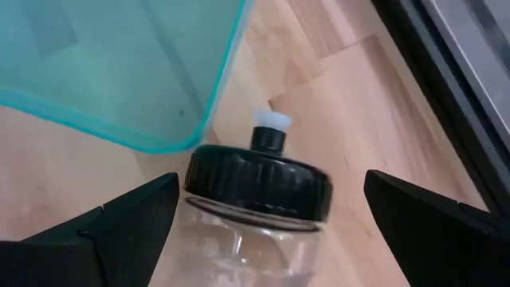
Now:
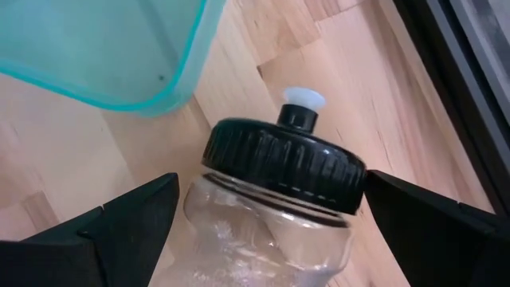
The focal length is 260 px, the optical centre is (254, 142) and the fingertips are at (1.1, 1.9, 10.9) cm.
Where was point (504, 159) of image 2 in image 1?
[504, 180]
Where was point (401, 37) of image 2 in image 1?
[401, 70]
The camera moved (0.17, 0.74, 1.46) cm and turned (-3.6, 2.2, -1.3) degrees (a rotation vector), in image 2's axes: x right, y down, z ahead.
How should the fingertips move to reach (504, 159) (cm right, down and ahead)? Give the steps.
Same point in image 1: (504, 180)
Lens distortion: small
Corrected for the turn = (504, 180) rotated by (3.6, -2.2, 1.3) degrees = (483, 168)
Parallax in x = 483 − 504 = -21 px
Pixels from centre = 483 − 254 = 229 px
Depth = (focal length × move right − pixels from centre × move ahead) ÷ parallax = (260 × 0.17 − 229 × 1.46) ÷ (-21) = (44.2 − 334.34) ÷ (-21) = -290.14 ÷ (-21) = 13.8 cm
Right of the camera ≈ 13.5 cm
Down from the camera ≈ 0.9 cm
From the fingertips = (right, down, depth) − fingertips = (13.5, 0.9, 13.8) − (1.1, 1.9, 10.9) = (12.4, -1.0, 2.9) cm
If I closed now, would that point be between the fingertips? no
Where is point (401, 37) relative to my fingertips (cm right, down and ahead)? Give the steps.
Same point in image 1: (401, 70)
Lens distortion: small
Corrected for the turn = (401, 70) rotated by (3.6, -2.2, 1.3) degrees = (392, 57)
Parallax in y = 57 − 37 = 20 px
Pixels from centre = 57 − 142 = -85 px
Depth = (focal length × move down − pixels from centre × move ahead) ÷ parallax = (260 × 0.74 − (-85) × 1.46) ÷ 20 = (192.4 − (-124.1)) ÷ 20 = 316.5 ÷ 20 = 15.8 cm
Right of the camera = (x − centre x) × depth ÷ focal length = (401 − 254) × 15.8 ÷ 260 = 8.9 cm
Down from the camera = (y − centre y) × depth ÷ focal length = (37 − 142) × 15.8 ÷ 260 = -6.4 cm
From the fingertips = (right, down, depth) − fingertips = (8.9, -6.4, 15.8) − (1.1, 1.9, 10.9) = (7.8, -8.3, 4.9) cm
If I closed now, would that point be between the fingertips? no
